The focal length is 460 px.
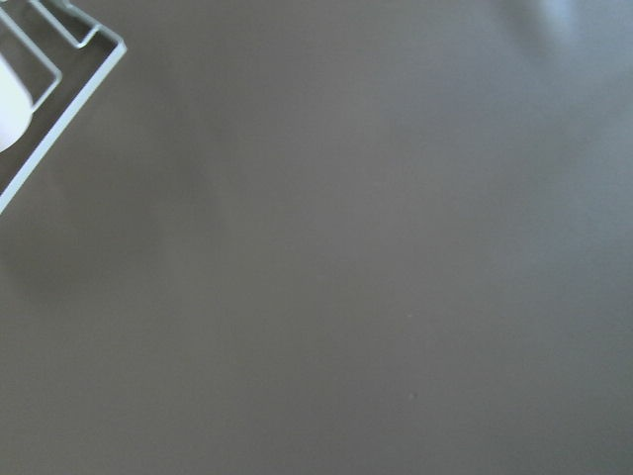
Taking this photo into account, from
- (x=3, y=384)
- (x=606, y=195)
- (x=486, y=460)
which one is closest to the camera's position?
(x=3, y=384)

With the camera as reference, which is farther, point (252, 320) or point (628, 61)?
point (628, 61)

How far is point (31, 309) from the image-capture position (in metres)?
0.356

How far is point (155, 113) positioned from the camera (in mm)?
376

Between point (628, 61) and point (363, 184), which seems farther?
point (628, 61)

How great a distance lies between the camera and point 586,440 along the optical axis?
0.398 metres

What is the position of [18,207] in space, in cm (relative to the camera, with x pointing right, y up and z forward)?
(-23.4, 2.6, 36.0)

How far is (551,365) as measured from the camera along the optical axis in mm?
399

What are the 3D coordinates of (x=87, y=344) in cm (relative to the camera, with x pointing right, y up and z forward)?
(-17.9, -8.2, 35.9)

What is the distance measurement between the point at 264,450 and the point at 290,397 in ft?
0.151

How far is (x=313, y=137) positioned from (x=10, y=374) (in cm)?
30.2

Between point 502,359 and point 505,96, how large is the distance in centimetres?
23.1

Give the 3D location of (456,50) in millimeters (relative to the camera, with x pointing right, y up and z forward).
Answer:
(124, 168, 407)

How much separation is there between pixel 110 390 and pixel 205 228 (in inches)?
5.74

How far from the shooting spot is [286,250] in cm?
38.0

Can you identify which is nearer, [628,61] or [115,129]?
[115,129]

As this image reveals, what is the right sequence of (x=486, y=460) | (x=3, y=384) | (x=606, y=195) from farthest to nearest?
(x=606, y=195), (x=486, y=460), (x=3, y=384)

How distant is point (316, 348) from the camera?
14.86 inches

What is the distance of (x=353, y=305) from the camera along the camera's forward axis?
0.383 meters

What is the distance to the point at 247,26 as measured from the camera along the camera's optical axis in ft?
1.276

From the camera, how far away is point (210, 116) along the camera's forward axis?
1.250ft

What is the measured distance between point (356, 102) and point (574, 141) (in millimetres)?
200

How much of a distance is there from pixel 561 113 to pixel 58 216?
17.22 inches
